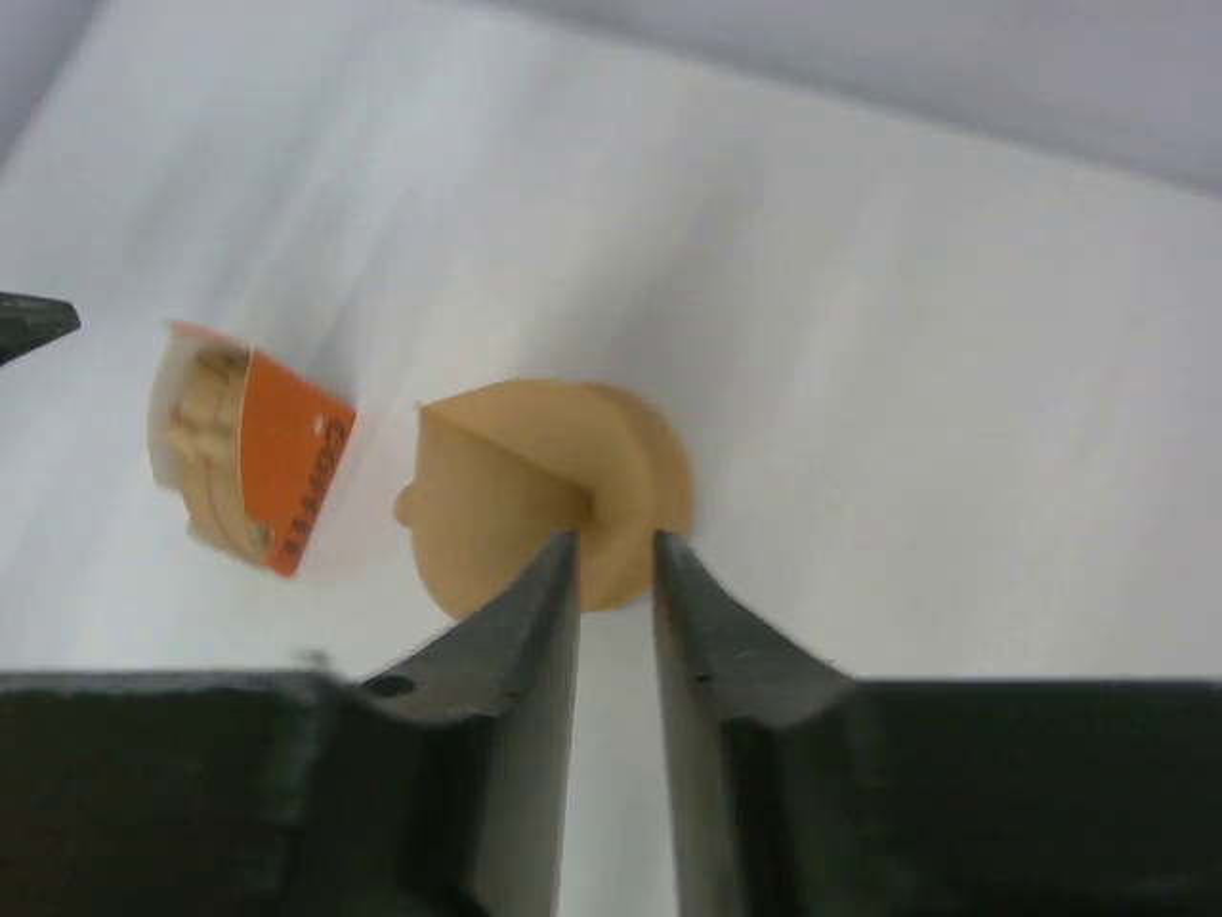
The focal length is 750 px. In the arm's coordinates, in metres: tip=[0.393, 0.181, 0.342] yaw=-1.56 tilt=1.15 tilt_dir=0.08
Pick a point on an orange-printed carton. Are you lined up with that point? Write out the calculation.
Orange-printed carton: at (249, 440)
Going straight down, the gripper lands at: (707, 624)
Gap right in the picture ≈ -0.248 m
Gap up in the picture ≈ 0.099 m
Picture right, in the arm's axes = (cos(yaw), sin(yaw)) = (cos(-1.56), sin(-1.56)) = (0.011, -1.000)
Picture up, in the arm's axes = (-sin(yaw), cos(yaw)) = (1.000, 0.011)
Move = gap right · picture right + gap up · picture up = -0.248 · (0.011, -1.000) + 0.099 · (1.000, 0.011) = (0.096, 0.249) m
Target = tip + move = (0.393, 0.181) + (0.096, 0.249) = (0.489, 0.430) m
Distance to move = √(0.096² + 0.249²) = 0.267 m
Lined up (within 0.02 m)? 0.267 ≥ 0.02, so no
